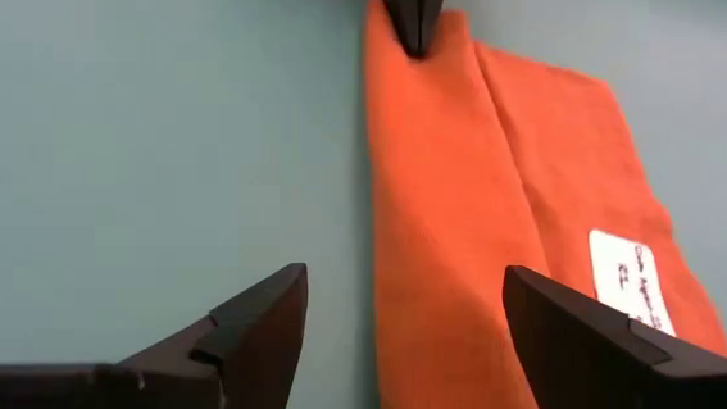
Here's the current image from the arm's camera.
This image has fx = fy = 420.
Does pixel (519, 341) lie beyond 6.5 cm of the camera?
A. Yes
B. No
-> A.
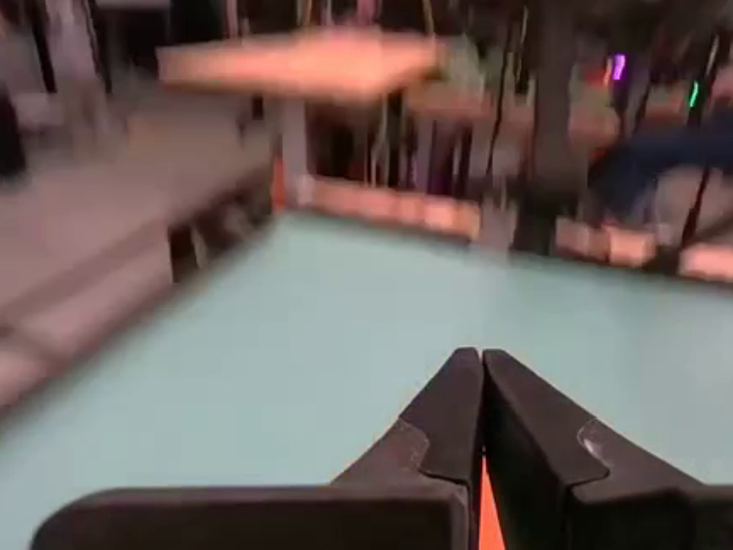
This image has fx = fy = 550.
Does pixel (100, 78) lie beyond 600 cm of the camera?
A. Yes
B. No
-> B.
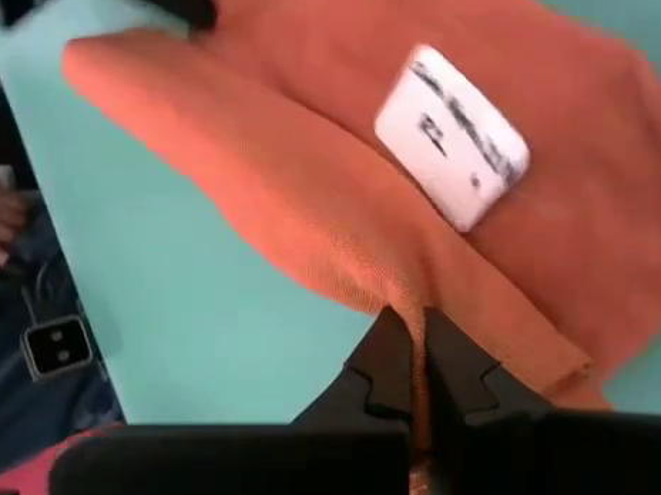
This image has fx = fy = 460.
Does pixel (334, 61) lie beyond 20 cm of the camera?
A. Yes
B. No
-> B.
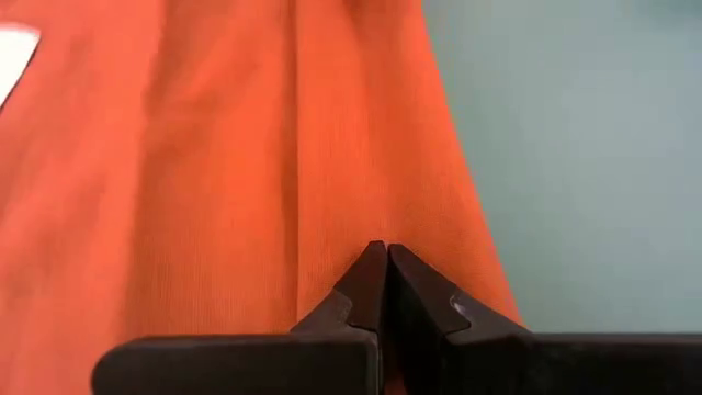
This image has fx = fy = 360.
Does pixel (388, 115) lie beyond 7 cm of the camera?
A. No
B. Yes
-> B.
